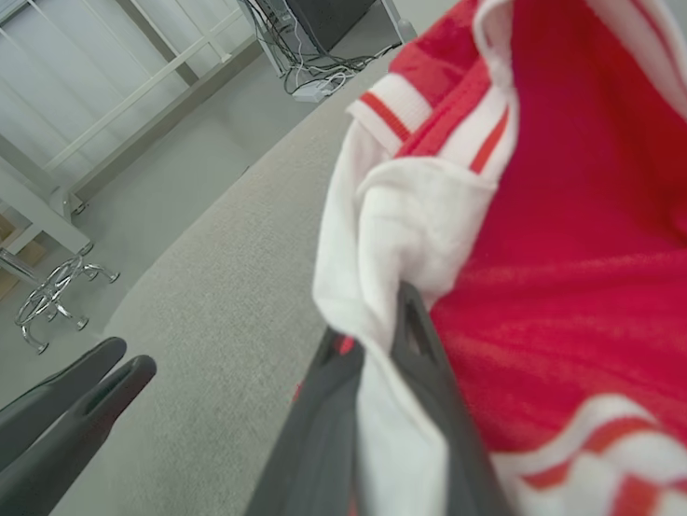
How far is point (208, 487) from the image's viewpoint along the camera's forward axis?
0.206 m

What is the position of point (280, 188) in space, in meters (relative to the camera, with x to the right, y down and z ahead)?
(-0.050, -0.056, 0.377)

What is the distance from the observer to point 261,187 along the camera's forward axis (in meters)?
0.402

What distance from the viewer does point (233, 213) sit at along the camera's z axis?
39.3 centimetres

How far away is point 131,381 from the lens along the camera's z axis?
190 mm

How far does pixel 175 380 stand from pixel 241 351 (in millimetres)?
49

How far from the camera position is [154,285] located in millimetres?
380

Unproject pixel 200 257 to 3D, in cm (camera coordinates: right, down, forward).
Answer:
(-11.0, -0.1, 36.6)

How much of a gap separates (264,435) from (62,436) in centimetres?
7.7

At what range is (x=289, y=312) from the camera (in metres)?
0.256

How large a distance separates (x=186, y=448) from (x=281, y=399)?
0.190 ft

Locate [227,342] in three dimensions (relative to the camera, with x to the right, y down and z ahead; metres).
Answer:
(-0.066, 0.048, 0.267)

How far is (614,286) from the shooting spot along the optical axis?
0.140m

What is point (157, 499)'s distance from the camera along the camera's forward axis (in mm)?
218

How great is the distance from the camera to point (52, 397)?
0.663 feet
